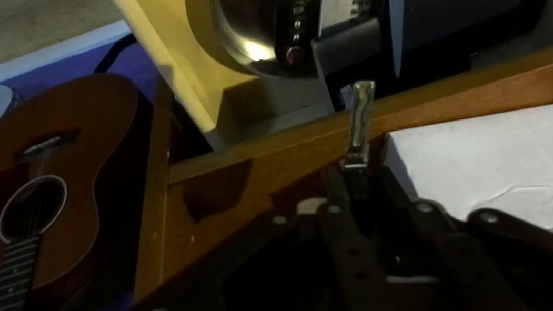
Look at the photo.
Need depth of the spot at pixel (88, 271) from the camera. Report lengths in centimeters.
Approximately 57.4 cm
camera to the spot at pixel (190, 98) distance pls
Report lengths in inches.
Approximately 10.3 in
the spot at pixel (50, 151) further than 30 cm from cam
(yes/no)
Yes
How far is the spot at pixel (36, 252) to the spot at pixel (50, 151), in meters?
Approximately 0.198 m
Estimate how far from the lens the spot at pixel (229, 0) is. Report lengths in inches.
Approximately 11.0 in
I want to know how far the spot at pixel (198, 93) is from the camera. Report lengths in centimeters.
Approximately 27.1 cm
